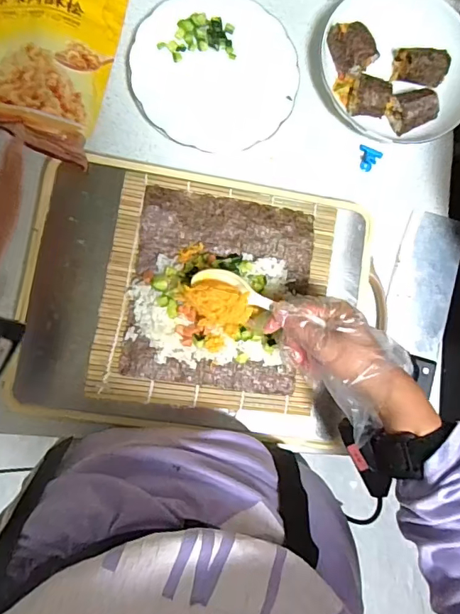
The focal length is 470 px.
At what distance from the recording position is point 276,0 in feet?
1.824

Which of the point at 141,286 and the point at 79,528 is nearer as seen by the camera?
the point at 79,528

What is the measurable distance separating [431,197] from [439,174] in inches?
1.26

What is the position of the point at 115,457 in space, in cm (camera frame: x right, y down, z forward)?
(-9.6, 12.6, 41.0)

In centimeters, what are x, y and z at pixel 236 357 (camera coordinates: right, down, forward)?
(0.7, 5.2, 50.0)

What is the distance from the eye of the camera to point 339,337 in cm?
40.9

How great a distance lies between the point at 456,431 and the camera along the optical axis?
1.228 ft

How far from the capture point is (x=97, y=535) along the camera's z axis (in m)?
0.352

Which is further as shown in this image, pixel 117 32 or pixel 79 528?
pixel 117 32

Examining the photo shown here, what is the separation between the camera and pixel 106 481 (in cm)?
37.8

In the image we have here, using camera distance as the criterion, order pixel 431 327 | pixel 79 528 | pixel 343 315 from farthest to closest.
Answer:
pixel 431 327
pixel 343 315
pixel 79 528

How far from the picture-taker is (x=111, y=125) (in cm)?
53.0

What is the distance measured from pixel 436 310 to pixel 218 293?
0.280 m

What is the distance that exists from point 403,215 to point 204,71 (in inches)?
11.66

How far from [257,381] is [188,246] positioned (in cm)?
16.2

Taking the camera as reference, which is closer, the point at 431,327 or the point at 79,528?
the point at 79,528

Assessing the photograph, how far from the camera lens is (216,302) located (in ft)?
1.425

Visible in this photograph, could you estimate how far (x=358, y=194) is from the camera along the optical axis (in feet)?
1.824

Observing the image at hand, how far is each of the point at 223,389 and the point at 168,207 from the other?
202 millimetres

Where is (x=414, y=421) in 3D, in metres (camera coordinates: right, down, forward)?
(0.150, 0.092, 0.383)

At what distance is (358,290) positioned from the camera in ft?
1.755

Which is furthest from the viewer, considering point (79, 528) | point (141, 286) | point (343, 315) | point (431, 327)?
point (431, 327)

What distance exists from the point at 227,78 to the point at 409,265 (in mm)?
313
